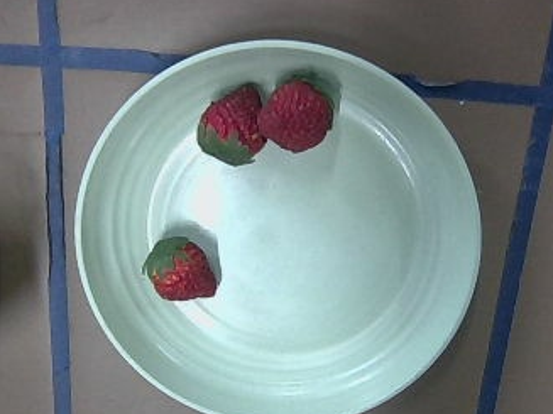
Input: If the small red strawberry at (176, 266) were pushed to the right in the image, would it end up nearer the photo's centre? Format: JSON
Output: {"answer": "yes"}
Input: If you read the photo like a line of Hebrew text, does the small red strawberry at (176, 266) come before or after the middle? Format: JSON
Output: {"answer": "after"}
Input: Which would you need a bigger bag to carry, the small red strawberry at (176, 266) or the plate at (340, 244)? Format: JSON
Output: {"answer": "the plate"}
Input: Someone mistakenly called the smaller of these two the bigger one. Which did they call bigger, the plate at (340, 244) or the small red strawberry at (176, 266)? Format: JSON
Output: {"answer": "the small red strawberry"}
